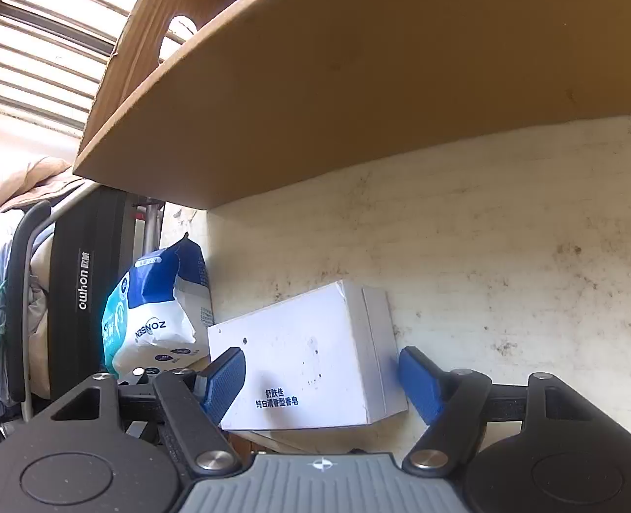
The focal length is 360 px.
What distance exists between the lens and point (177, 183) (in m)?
0.22

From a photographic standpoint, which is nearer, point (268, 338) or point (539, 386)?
point (539, 386)

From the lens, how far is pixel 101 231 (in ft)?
1.61

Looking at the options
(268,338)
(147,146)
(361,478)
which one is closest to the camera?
(361,478)

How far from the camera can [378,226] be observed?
17.7 centimetres

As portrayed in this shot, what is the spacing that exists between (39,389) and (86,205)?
0.932ft

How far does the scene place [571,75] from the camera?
0.10 meters

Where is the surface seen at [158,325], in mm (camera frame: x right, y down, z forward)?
(-97, 42, 209)

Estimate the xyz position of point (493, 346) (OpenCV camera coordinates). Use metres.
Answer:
(0.072, 0.036, 0.133)

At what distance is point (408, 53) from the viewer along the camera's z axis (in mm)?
102

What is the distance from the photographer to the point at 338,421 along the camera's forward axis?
0.12 metres

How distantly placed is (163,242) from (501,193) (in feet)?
0.91

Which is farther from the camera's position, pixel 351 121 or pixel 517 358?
pixel 351 121

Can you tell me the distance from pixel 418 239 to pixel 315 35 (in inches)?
3.94

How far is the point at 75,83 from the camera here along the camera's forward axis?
0.89 m

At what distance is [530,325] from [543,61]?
9.8 cm

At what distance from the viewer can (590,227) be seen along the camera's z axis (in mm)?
114
